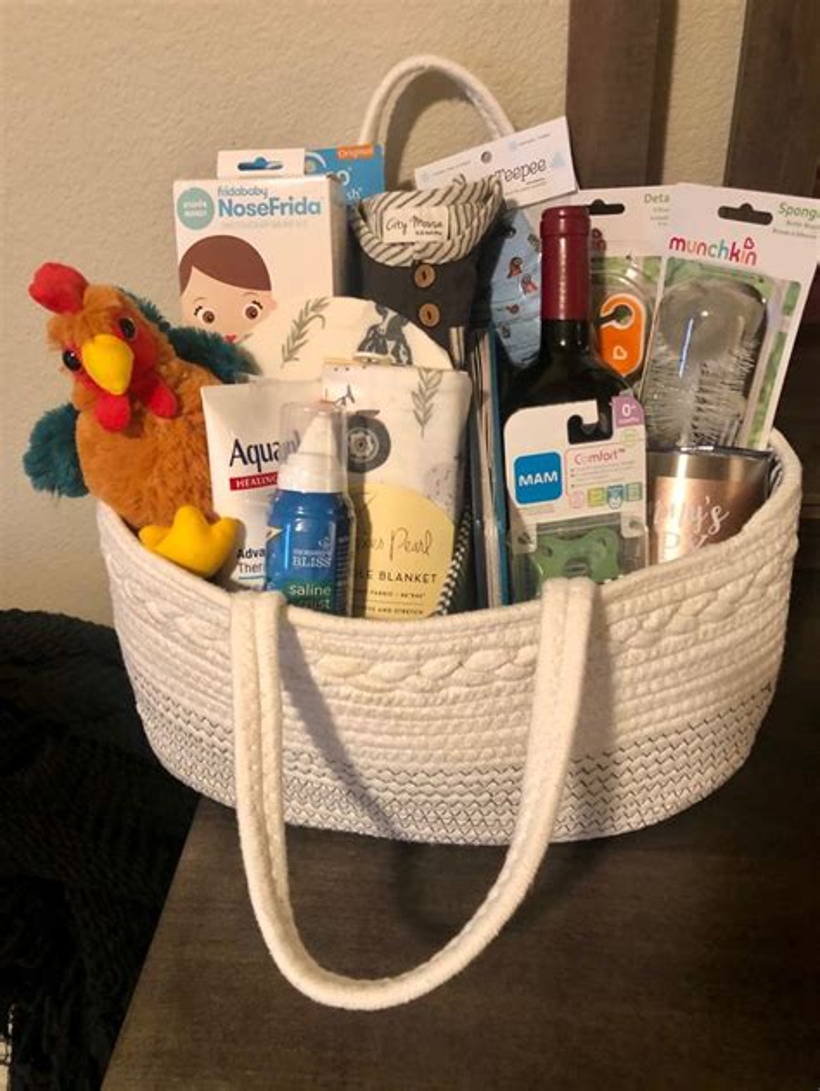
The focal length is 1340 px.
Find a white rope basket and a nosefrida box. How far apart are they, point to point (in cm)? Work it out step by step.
White rope basket: at (459, 701), depth: about 68.0 cm
Nosefrida box: at (256, 248), depth: about 83.4 cm
Difference across the image: about 29.1 cm
Depth difference = 83.4 - 68.0 = 15.4 cm
Straight-line distance = sqrt(difference across the image^2 + depth difference^2) = sqrt(29.1^2 + 15.4^2) = 32.9 cm
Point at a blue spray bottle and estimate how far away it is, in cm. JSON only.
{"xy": [312, 512], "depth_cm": 71.9}
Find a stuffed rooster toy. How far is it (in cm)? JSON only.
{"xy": [132, 415], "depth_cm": 76.4}
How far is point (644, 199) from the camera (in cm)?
87.5
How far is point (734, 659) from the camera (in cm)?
71.7
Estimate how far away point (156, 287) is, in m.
0.985
